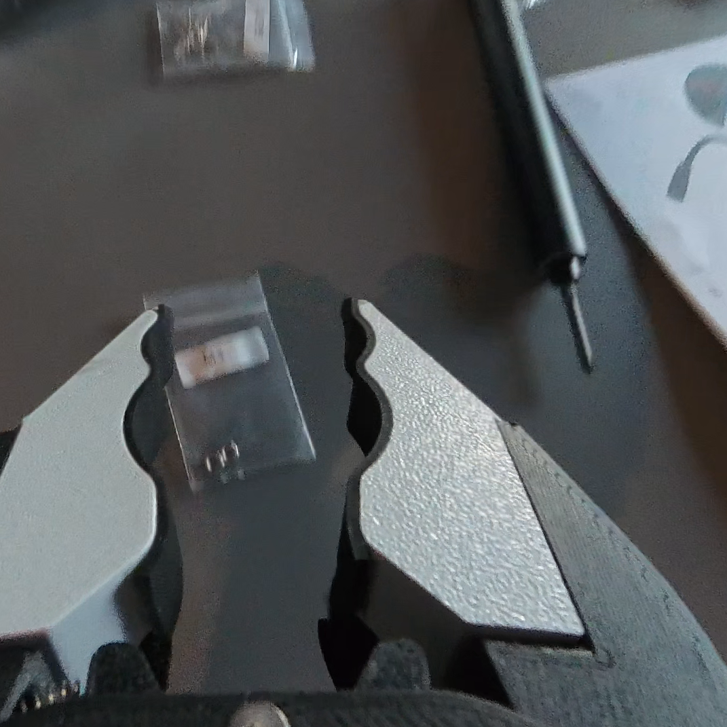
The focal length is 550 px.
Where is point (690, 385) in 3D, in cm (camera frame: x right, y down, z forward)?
(10.5, 0.7, 20.5)

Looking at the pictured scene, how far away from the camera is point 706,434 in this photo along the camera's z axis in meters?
0.200

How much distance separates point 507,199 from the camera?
0.713ft

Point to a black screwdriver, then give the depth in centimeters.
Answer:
(524, 121), 21.3 centimeters

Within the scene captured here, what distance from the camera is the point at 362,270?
196mm

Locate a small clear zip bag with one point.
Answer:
(235, 404)

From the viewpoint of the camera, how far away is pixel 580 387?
197 mm

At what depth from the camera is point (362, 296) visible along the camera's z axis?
193 millimetres

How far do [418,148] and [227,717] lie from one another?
206mm

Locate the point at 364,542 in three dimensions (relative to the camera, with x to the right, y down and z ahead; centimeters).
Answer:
(-0.1, 2.4, 7.4)

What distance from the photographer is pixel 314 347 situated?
183 millimetres

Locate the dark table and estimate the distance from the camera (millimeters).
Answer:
[37,199], 179 millimeters

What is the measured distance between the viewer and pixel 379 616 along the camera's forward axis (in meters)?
0.075

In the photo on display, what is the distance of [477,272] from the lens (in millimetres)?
204

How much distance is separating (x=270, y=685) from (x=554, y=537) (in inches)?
4.21
